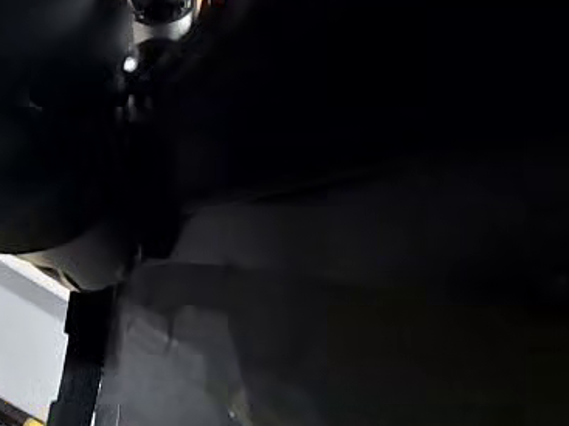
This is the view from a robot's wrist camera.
- Which has the larger distance to the camera, pixel (152,112) or pixel (27,138)?
- Pixel (152,112)
- distance camera the dark housing seen at (475,120)
Answer in metres.
- About 0.051 meters
- How much more distant from the viewpoint is pixel (157,45) than pixel (242,282) (metres)?
- About 0.037 meters
- From the camera, how far is pixel (239,3) (metres)?
- About 0.061 meters
- What's the spatial distance between the dark housing seen at (475,120) and pixel (157,45) (metres)?
- About 0.092 meters
- Need to know the nearer one: pixel (456,245) or pixel (225,265).
- Pixel (456,245)
